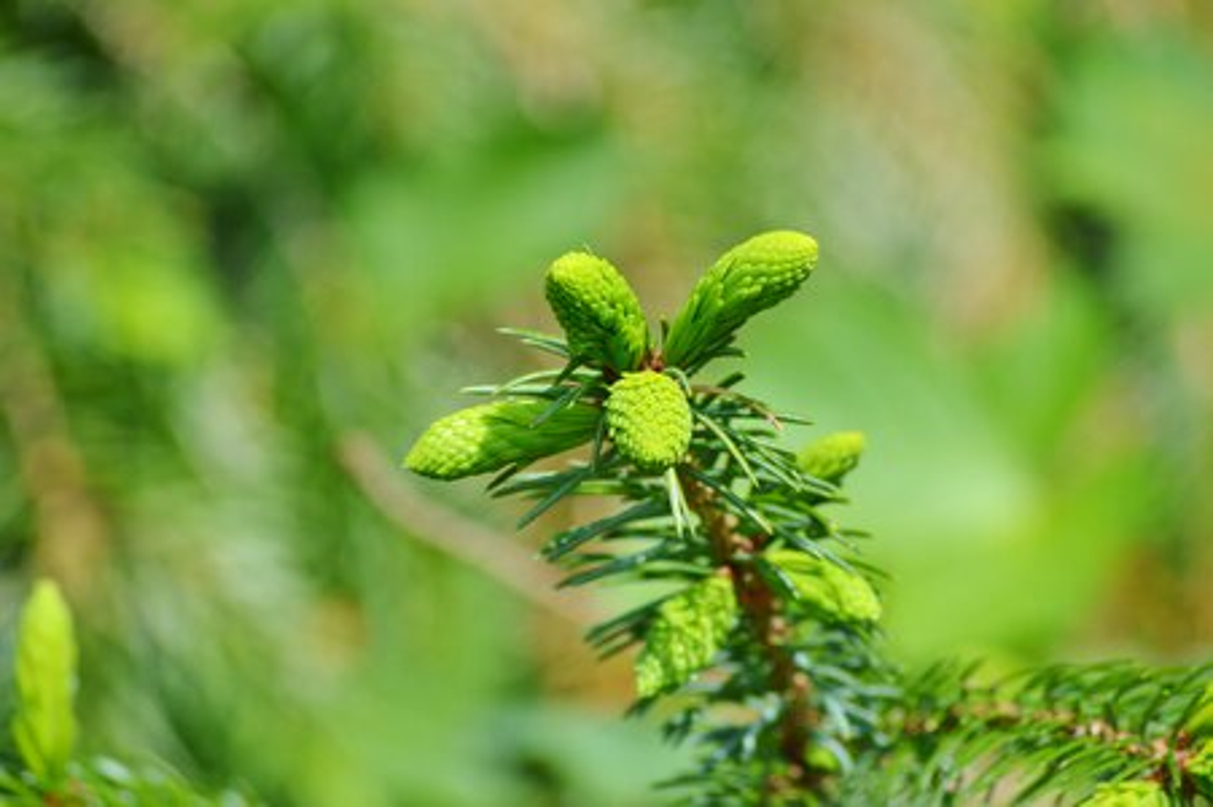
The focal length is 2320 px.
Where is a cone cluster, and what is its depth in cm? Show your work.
Position in the image: (619, 361)
Opposite edges: (426, 474), (813, 243)
Apparent size = √((813 - 426)² + (474 - 243)²) = 451 px
True size ≈ 5.5 cm
Distance from the camera = focal length × true size / apparent size = 2320 × 5.5 / 451 = 28.3 cm
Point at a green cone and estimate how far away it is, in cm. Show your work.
Position in the image: (47, 684)
Opposite edges: (44, 776), (47, 582)
Apparent size = √((47 - 44)² + (776 - 582)²) = 194 px
True size ≈ 2.7 cm
Distance from the camera = focal length × true size / apparent size = 2320 × 2.7 / 194 = 32.3 cm
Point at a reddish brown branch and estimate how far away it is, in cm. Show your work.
Position in the image: (762, 630)
Opposite edges: (689, 474), (818, 789)
Apparent size = √((818 - 689)² + (789 - 474)²) = 340 px
True size ≈ 4.6 cm
Distance from the camera = focal length × true size / apparent size = 2320 × 4.6 / 340 = 31.4 cm
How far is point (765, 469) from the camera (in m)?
0.29
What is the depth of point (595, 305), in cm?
27.9
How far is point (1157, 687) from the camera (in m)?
0.31
